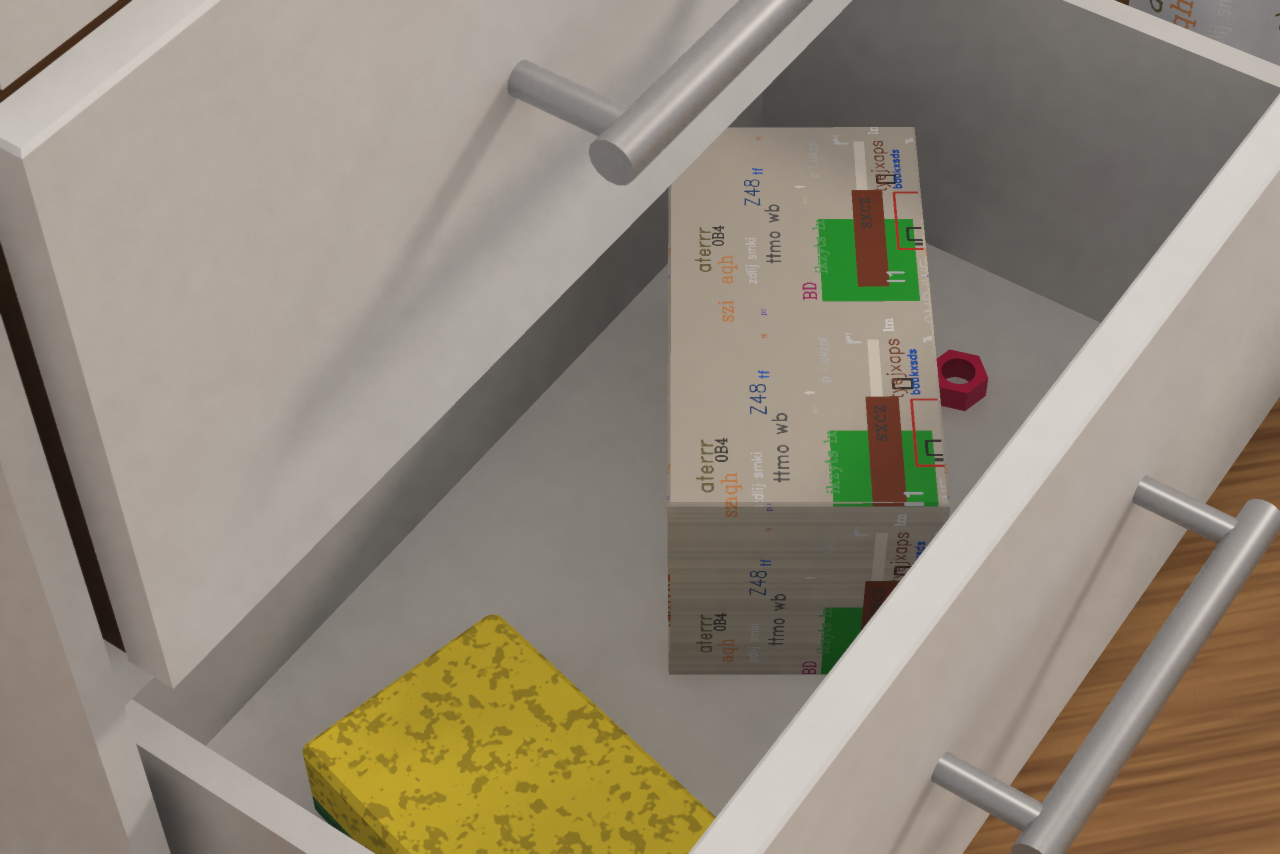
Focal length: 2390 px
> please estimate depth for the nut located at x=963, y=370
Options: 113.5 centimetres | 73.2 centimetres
73.2 centimetres
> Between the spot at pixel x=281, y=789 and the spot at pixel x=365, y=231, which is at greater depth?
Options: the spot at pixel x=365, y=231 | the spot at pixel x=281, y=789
the spot at pixel x=281, y=789
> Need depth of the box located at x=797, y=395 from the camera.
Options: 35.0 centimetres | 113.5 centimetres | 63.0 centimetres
63.0 centimetres
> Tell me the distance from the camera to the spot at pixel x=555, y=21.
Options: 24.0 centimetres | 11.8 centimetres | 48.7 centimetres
48.7 centimetres
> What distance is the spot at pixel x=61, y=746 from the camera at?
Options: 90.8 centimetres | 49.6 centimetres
49.6 centimetres
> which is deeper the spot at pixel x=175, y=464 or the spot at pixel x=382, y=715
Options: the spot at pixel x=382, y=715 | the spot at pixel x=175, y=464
the spot at pixel x=382, y=715
